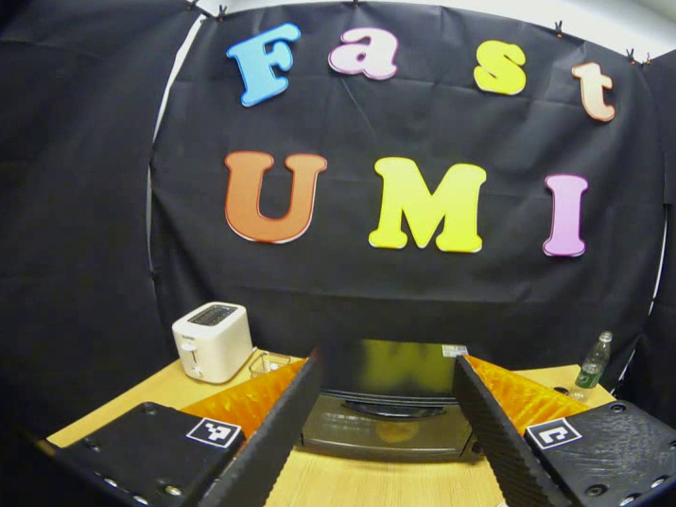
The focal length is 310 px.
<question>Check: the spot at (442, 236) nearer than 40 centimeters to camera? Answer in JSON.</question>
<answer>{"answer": false}</answer>
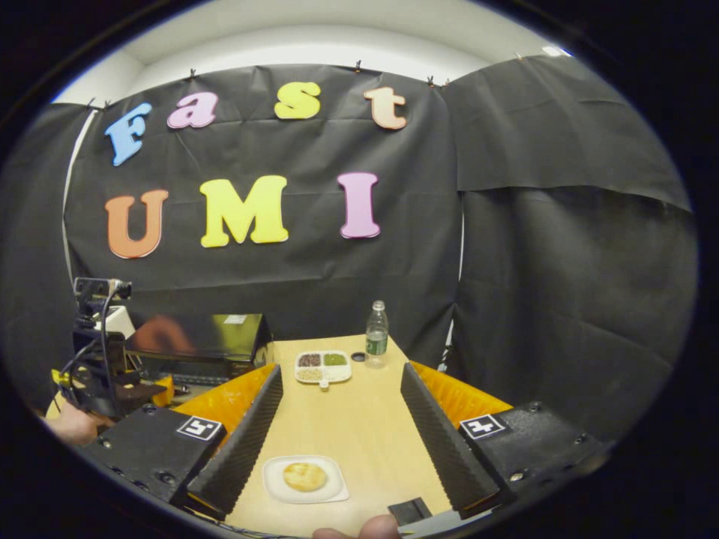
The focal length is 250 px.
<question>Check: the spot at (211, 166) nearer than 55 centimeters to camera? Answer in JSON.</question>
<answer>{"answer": false}</answer>
